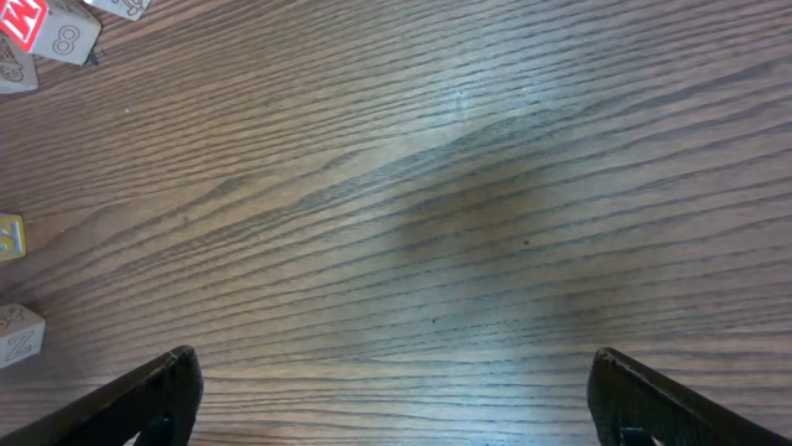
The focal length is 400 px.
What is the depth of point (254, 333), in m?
0.25
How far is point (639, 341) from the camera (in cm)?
19.9
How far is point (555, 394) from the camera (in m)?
0.21
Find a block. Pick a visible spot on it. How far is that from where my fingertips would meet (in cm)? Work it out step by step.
Where the fingertips would meet: at (391, 369), depth: about 9.5 cm
Block: at (22, 323), depth: about 28.3 cm
Forward = object depth - fingertip depth = 28.3 - 9.5 = 18.8 cm
Right of the fingertips: about -26.3 cm
Down from the fingertips: about 3.8 cm
Straight-line distance = sqrt(forward^2 + right^2 + down^2) = sqrt(18.8^2 + (-26.3)^2 + 3.8^2) = 32.6 cm
